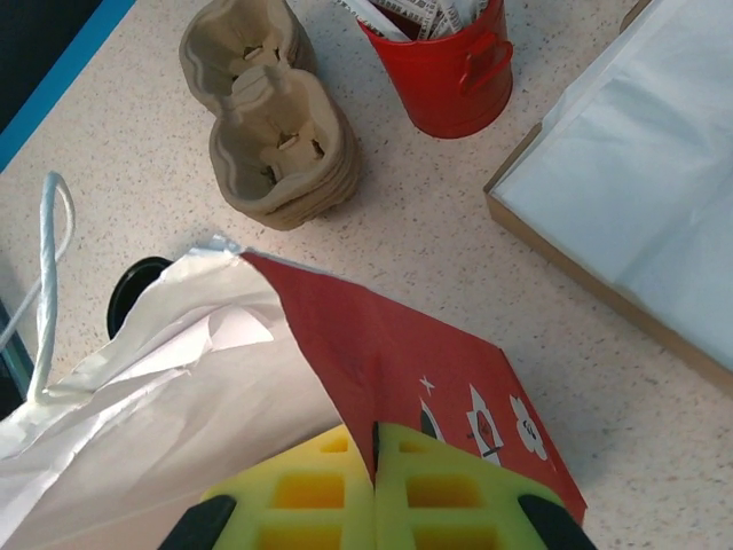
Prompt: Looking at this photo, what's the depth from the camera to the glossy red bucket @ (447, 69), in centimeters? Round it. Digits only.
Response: 29

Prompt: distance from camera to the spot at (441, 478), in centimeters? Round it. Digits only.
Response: 7

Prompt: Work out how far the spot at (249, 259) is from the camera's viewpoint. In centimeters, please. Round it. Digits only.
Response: 8

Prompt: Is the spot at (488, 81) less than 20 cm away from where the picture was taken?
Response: No

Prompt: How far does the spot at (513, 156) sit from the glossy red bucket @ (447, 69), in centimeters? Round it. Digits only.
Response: 7

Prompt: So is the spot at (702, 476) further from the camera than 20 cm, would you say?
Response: Yes

